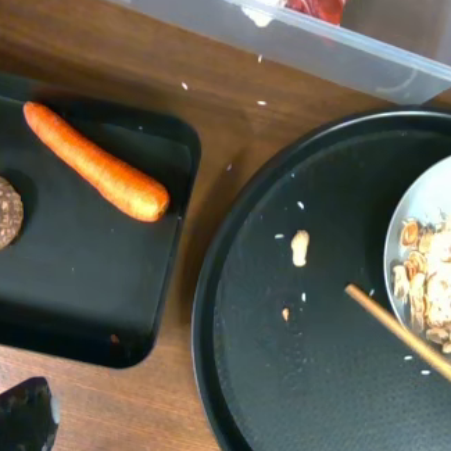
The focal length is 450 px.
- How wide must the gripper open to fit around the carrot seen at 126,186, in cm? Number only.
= 2.6
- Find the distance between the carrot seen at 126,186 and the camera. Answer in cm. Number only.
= 33.2
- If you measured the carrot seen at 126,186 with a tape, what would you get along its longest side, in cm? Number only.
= 12.9
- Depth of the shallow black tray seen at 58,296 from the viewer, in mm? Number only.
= 354
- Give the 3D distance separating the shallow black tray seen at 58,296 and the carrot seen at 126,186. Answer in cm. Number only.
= 10.6
